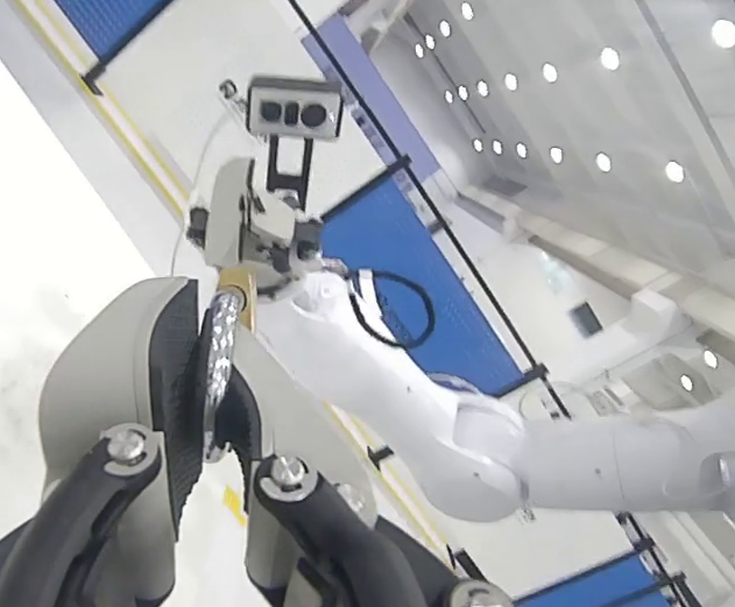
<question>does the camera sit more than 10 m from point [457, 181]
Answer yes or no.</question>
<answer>No.</answer>
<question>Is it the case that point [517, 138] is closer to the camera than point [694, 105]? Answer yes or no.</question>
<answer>No.</answer>
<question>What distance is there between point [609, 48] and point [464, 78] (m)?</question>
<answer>1.78 m.</answer>
